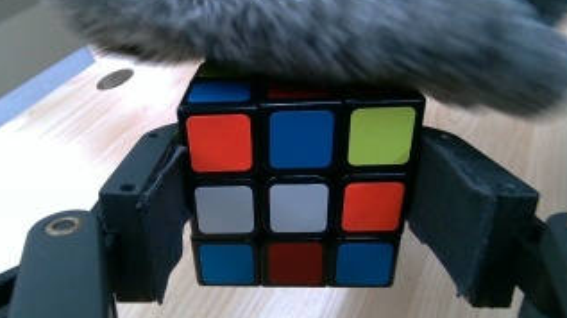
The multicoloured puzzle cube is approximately 5cm in width.
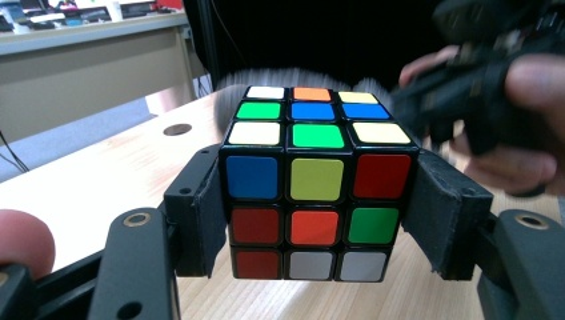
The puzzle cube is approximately 6cm in width.
